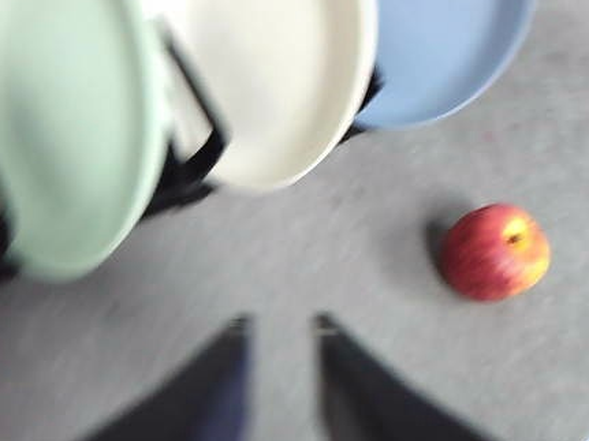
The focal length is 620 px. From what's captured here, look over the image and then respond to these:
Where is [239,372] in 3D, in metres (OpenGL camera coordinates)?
(-0.009, -0.026, -0.108)

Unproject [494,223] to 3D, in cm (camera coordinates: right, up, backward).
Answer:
(14.9, -0.2, -46.7)

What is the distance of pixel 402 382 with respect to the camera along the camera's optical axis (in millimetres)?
97

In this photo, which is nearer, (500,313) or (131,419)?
(131,419)

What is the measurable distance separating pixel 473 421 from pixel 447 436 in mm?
417

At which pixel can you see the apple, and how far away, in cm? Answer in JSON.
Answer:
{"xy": [496, 251], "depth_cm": 46.1}

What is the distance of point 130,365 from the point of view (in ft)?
1.29

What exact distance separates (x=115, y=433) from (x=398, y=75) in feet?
1.50

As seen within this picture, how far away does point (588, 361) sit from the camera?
0.52 metres

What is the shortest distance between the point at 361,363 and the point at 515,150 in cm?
54.0

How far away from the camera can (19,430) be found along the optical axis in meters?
0.36

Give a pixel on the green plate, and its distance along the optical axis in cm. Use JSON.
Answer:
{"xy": [55, 85], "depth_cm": 34.4}

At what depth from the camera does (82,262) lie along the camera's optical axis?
328 millimetres

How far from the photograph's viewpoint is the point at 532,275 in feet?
1.53

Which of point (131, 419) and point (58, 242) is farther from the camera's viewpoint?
point (58, 242)

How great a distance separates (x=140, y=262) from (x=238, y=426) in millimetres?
326

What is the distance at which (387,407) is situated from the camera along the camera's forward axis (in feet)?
0.30

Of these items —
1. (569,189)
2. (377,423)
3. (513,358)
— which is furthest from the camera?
(569,189)

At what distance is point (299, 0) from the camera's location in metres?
0.40
